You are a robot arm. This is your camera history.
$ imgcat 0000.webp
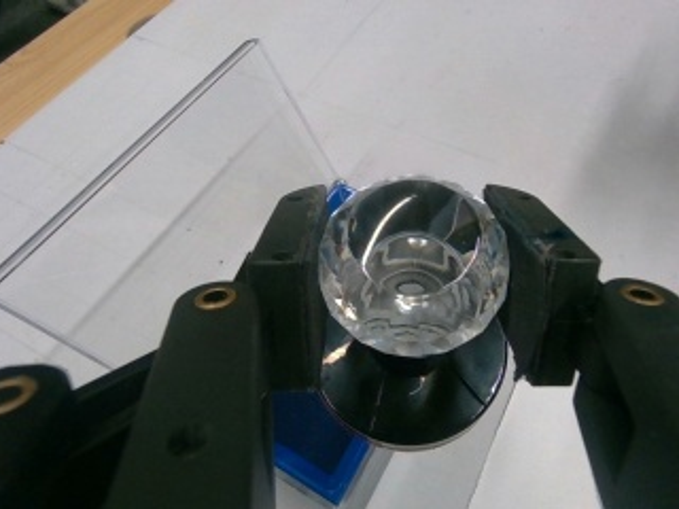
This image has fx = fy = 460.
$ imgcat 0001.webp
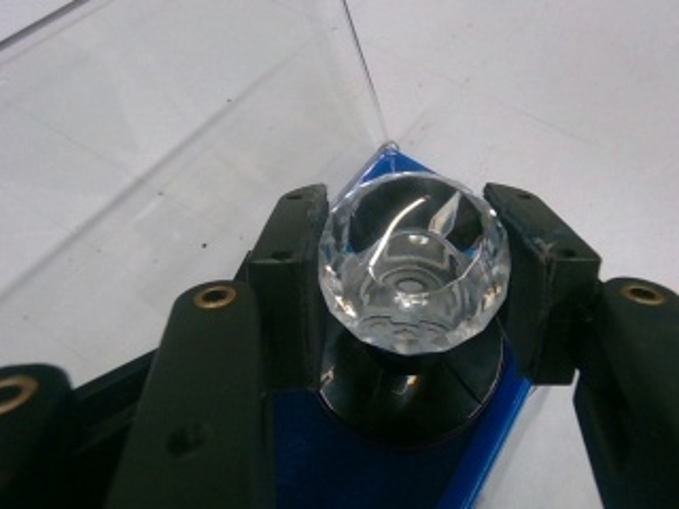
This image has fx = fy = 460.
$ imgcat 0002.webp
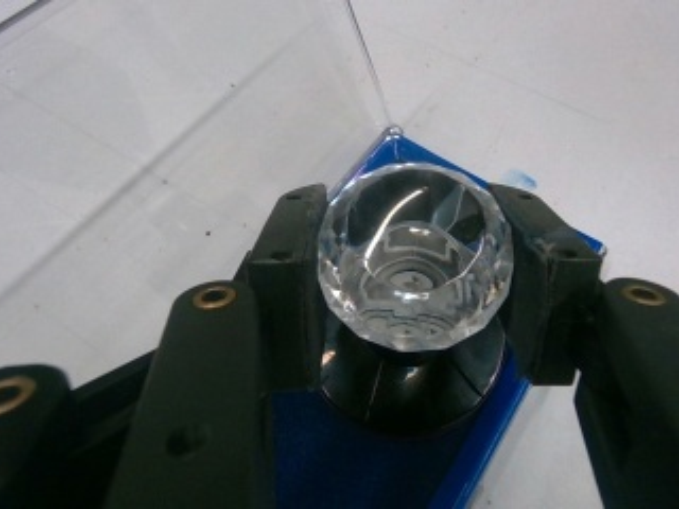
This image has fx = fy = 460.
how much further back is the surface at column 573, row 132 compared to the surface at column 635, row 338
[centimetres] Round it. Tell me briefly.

That's about 12 centimetres.

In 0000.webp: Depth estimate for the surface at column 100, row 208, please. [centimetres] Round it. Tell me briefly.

Roughly 17 centimetres from the viewpoint.

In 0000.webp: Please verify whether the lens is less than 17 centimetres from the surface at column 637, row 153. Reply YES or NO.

NO

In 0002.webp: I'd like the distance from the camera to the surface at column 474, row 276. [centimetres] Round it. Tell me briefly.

Its depth is about 9 centimetres.

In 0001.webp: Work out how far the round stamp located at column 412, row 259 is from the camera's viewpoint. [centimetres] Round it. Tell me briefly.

It's roughly 9 centimetres from the lens.

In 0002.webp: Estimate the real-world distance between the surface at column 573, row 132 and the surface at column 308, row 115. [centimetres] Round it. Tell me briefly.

The distance is about 11 centimetres.

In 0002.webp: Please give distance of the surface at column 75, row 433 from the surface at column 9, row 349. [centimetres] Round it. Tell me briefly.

12 centimetres

